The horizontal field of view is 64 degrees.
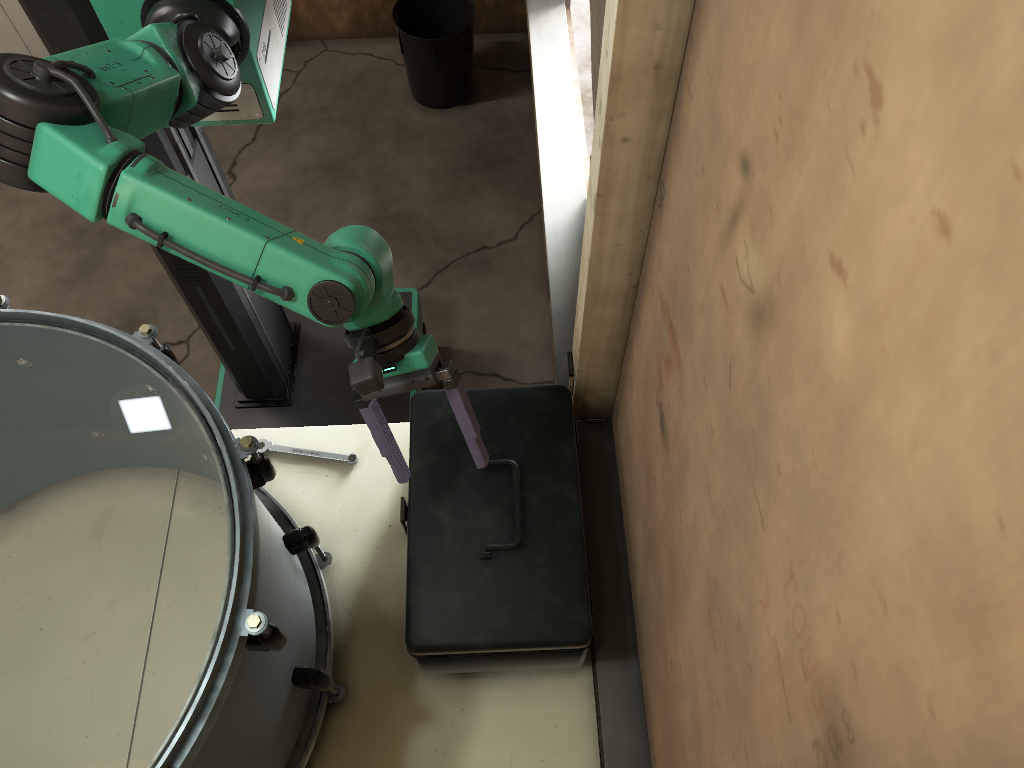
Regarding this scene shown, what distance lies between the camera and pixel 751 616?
1.677ft

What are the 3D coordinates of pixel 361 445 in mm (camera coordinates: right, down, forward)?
(-209, 85, 1144)

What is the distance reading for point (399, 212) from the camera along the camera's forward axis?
7.704ft

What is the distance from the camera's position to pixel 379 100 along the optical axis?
257.7 cm

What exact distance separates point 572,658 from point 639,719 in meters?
0.106

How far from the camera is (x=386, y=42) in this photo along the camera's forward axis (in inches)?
106.78

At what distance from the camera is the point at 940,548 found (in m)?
0.283

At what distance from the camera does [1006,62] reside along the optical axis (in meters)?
0.236

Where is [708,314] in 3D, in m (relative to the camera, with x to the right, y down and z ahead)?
(0.140, -0.049, 0.586)

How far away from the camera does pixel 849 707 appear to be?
366 mm

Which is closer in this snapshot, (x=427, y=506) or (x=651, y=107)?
(x=651, y=107)

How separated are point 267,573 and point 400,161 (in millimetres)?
1845

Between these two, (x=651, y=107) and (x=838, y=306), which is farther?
(x=651, y=107)

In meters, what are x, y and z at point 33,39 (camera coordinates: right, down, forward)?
(-1.483, -1.068, 2.556)

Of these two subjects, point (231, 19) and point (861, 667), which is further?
point (231, 19)

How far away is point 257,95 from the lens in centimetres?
102.9

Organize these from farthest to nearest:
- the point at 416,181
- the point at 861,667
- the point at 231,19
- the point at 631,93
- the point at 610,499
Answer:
the point at 416,181
the point at 610,499
the point at 231,19
the point at 631,93
the point at 861,667

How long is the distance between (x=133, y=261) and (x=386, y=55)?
1050 millimetres

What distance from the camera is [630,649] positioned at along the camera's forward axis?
0.985m

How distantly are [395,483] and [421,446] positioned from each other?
14.4cm

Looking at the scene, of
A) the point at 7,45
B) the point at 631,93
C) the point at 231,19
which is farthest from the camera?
the point at 7,45

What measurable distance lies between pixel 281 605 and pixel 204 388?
135.1cm

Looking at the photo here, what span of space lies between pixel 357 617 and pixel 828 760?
72.8 centimetres
